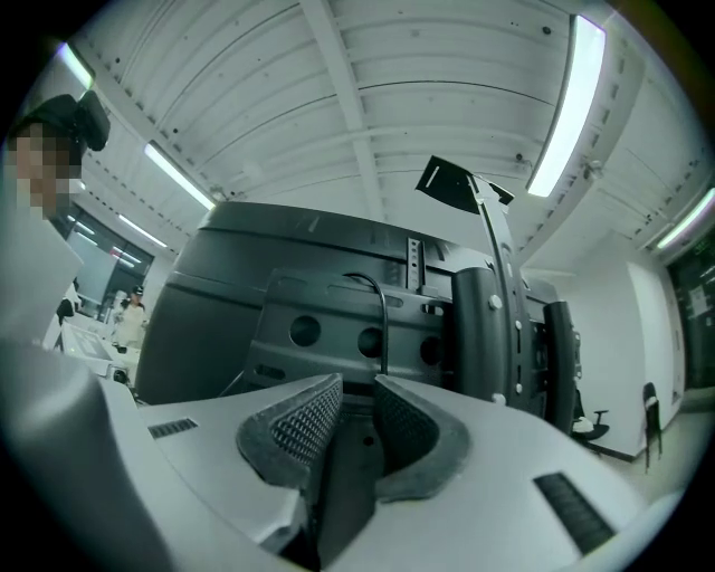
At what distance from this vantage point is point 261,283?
25.1cm

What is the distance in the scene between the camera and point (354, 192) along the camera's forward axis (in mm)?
1688

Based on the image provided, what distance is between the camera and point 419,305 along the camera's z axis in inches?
6.77

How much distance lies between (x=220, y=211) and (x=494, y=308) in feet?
1.762

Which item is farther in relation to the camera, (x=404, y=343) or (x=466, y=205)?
(x=466, y=205)

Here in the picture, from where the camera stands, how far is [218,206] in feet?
1.104

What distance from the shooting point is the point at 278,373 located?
0.140 m

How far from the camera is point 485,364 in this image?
111 mm

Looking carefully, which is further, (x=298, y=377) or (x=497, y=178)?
(x=497, y=178)

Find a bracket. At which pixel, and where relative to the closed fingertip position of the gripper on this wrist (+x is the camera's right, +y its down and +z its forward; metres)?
(324, 324), offset (-0.024, -0.022, 0.045)

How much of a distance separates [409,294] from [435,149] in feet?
4.961

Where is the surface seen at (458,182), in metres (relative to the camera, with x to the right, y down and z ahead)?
(0.244, -0.264, 0.330)

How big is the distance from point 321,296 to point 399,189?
1.697m

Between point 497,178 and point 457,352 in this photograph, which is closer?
point 457,352

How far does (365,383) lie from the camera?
0.415ft

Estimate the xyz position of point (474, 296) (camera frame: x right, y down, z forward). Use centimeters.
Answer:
(10.6, 0.5, 13.5)

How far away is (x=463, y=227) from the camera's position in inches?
68.37

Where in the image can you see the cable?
[384,318]

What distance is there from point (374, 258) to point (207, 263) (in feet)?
1.037
